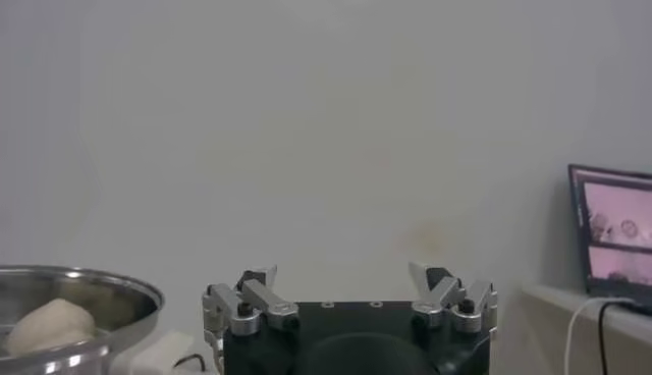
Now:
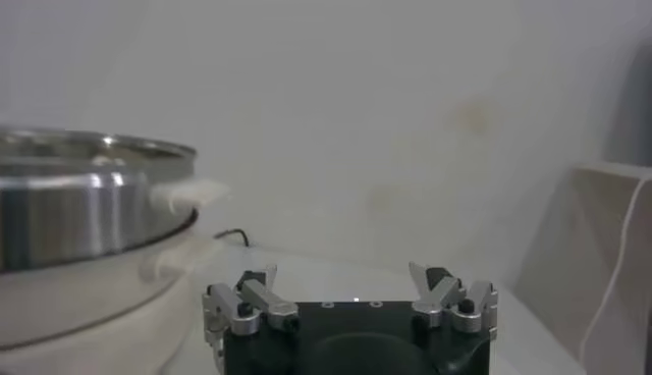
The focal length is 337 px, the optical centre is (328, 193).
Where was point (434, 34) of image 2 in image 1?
[390, 170]
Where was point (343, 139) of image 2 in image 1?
[309, 260]
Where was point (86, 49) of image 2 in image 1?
[62, 166]
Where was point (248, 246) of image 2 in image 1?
[205, 370]
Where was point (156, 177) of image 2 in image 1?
[121, 345]
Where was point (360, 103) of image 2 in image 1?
[324, 227]
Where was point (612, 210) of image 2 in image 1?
[559, 331]
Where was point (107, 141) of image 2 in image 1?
[70, 275]
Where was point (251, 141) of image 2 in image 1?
[218, 259]
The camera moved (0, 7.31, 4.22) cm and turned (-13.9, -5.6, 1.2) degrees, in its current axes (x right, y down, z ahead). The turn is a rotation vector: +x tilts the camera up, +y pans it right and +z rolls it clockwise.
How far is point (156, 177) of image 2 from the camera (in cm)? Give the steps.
In image 1: (121, 345)
Lens distortion: small
With the camera's turn undone = (121, 345) rotated by (13.9, 5.6, -1.2) degrees = (179, 253)
Parallax in y = 253 − 177 = 76 px
Pixels from centre = 253 − 193 = 60 px
Depth = (focal length × move down − pixels from centre × move ahead) / parallax = (337 × 7.31 − 60 × 4.22) / 76 = (2463.47 − 253.2) / 76 = 2210.27 / 76 = 29.1 cm
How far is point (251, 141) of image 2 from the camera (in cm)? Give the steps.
In image 1: (218, 259)
Lens distortion: small
With the camera's turn undone = (218, 259) rotated by (13.9, 5.6, -1.2) degrees = (256, 178)
Parallax in y = 178 − 141 = 37 px
Pixels from centre = 178 − 193 = -15 px
Depth = (focal length × move down − pixels from centre × move ahead) / parallax = (337 × 7.31 − (-15) × 4.22) / 37 = (2463.47 − (-63.3)) / 37 = 2526.77 / 37 = 68.3 cm
